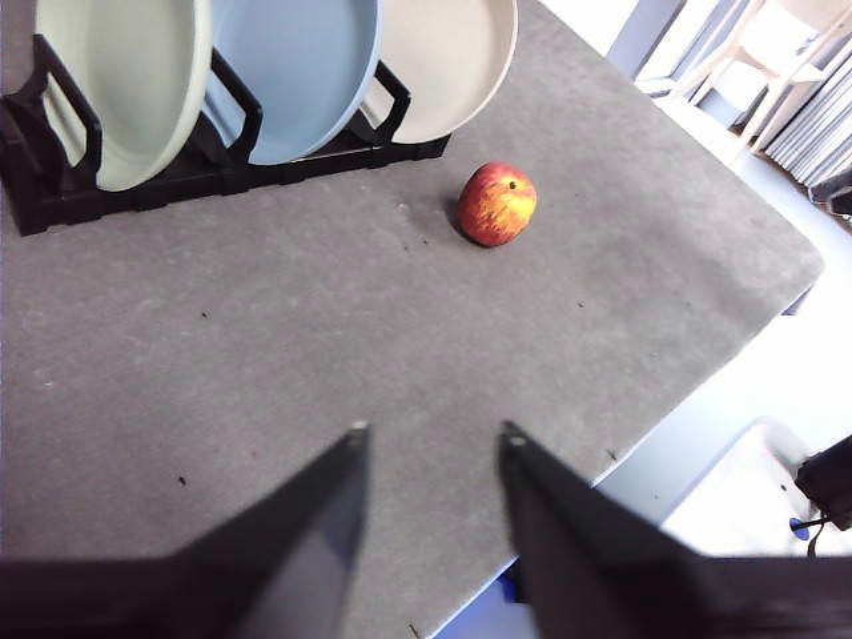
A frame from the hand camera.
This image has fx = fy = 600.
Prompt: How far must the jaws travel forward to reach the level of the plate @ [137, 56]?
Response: 34.0 cm

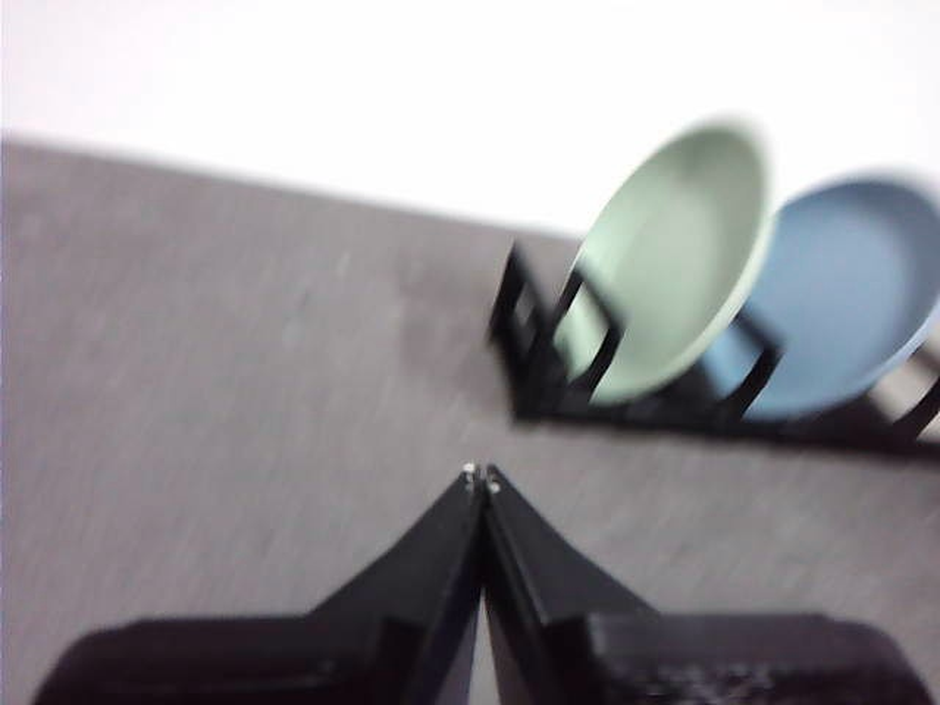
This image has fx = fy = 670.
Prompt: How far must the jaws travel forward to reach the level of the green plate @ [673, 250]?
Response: 35.6 cm

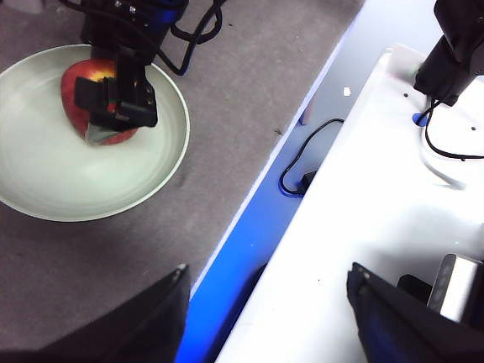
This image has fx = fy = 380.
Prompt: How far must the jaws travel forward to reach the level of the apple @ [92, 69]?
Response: 24.9 cm

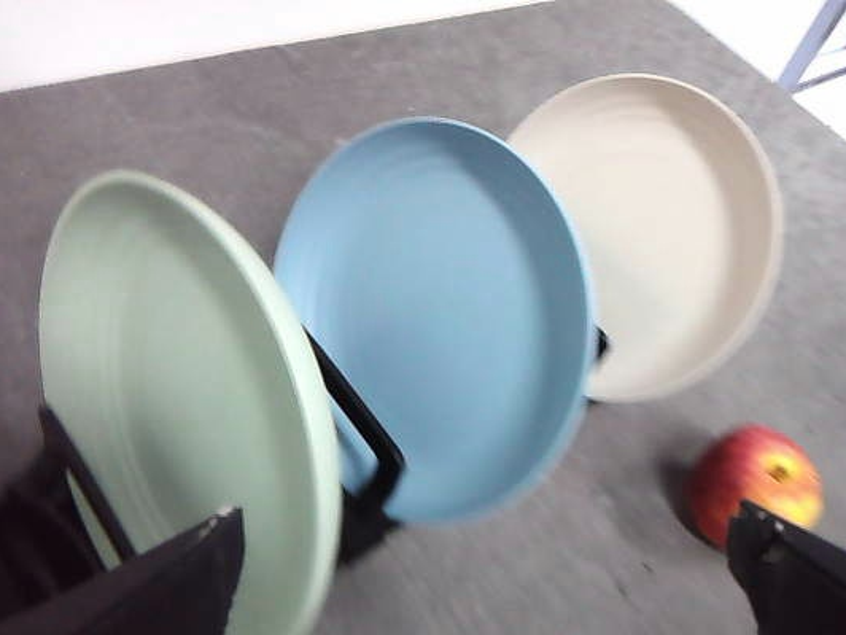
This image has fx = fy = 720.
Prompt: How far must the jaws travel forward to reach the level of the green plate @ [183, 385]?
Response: 18.1 cm

